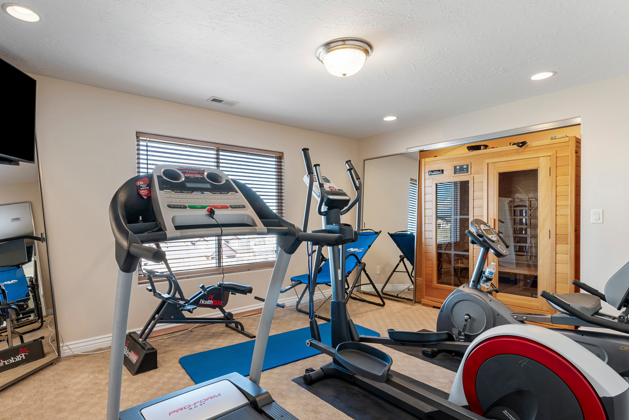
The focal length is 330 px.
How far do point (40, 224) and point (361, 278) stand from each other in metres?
4.31

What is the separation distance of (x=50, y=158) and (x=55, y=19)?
130 cm

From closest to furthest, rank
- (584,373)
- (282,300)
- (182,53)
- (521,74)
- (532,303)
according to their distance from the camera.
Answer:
(584,373), (182,53), (521,74), (532,303), (282,300)

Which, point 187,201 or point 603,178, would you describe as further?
point 603,178

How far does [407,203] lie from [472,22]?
290 centimetres

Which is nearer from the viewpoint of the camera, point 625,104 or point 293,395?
point 293,395

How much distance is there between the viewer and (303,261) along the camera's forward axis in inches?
193

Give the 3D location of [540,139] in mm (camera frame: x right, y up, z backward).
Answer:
(2415, 749, -3883)

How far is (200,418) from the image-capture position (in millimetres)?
1665

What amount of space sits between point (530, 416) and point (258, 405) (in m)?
1.30

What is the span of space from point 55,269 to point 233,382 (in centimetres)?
208

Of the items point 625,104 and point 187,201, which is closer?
point 187,201

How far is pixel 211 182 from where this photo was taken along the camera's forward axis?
5.30ft

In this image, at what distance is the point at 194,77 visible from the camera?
9.81ft

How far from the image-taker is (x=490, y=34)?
249 centimetres

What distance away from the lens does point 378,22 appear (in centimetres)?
228

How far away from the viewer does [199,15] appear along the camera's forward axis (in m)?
2.08

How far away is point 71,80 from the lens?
9.56ft

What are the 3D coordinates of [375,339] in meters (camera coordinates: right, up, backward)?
(0.45, -0.98, -2.54)

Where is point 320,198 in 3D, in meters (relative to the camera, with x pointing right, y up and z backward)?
(0.03, 0.08, -2.54)

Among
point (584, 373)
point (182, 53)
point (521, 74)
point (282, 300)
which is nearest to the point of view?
point (584, 373)

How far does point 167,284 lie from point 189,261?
1.14 ft

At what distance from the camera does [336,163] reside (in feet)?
17.7
